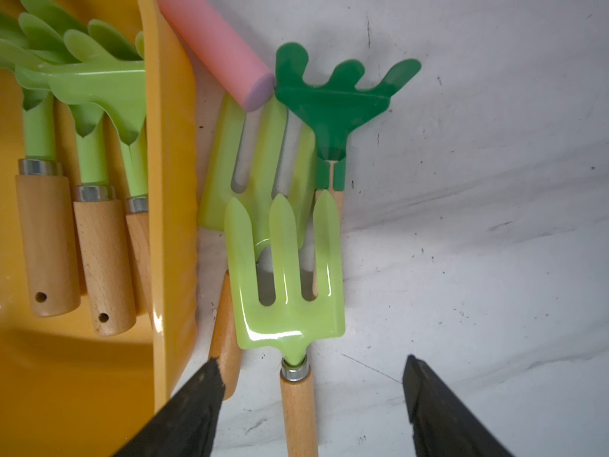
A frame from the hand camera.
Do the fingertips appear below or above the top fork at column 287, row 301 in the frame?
below
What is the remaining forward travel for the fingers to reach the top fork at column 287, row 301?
6.2 centimetres
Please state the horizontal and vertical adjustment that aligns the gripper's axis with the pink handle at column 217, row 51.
left by 5.4 centimetres / up by 10.6 centimetres
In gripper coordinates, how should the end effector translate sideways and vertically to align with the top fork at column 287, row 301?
left by 1.9 centimetres / down by 2.1 centimetres
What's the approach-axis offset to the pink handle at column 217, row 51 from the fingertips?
10.0 centimetres
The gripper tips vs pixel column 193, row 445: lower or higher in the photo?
higher
